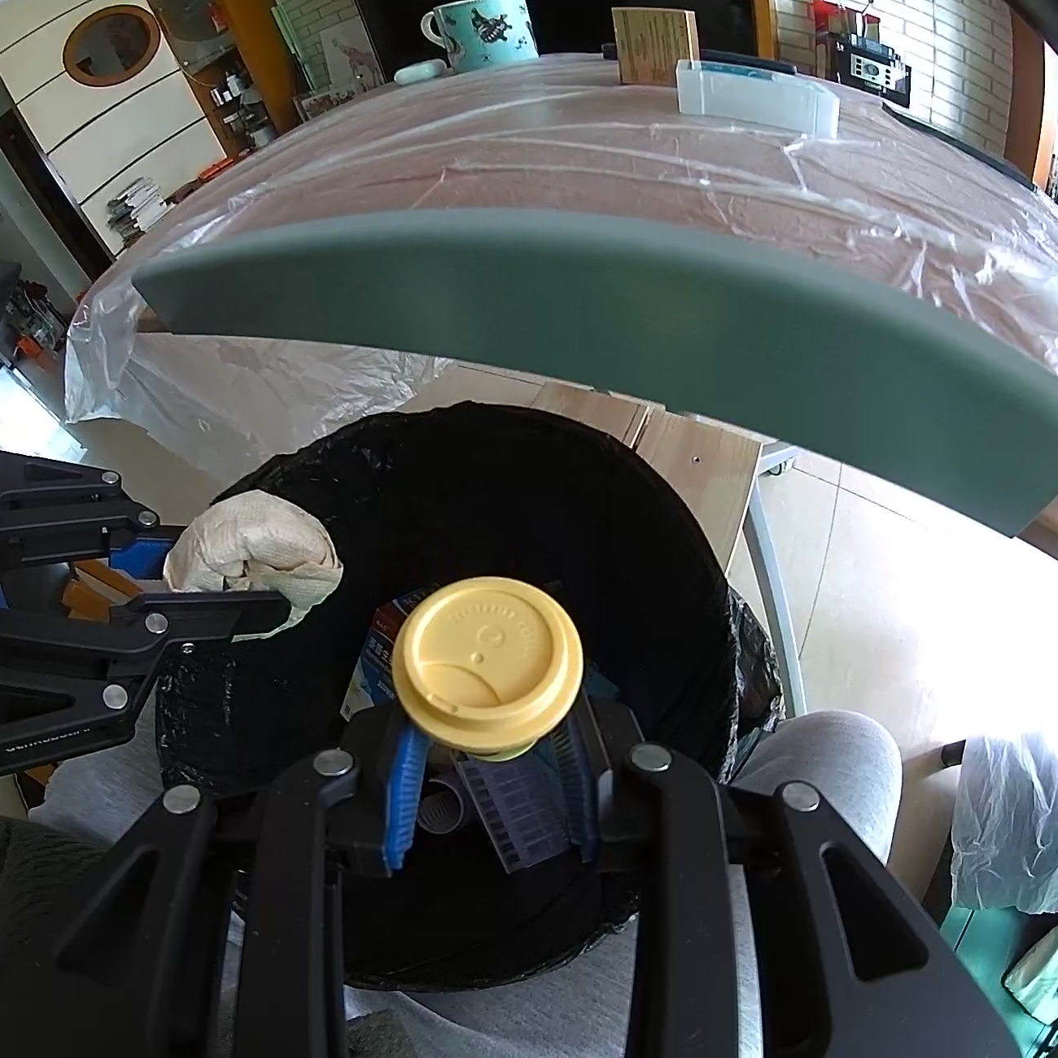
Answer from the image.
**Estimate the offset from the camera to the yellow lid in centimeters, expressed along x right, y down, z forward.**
[0.0, 1.9, 9.2]

